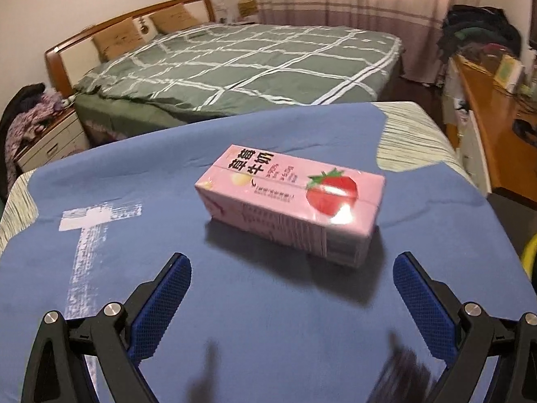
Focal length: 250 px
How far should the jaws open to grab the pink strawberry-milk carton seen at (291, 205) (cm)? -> 5.9 centimeters
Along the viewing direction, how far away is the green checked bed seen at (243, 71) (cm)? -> 100.4 centimeters
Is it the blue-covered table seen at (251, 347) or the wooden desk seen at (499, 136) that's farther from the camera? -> the wooden desk
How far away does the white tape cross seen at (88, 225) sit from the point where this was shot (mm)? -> 190 millimeters
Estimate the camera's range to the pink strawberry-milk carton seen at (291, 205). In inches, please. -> 5.7 inches
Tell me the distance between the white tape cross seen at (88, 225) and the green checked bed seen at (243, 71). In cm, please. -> 98.4 centimeters
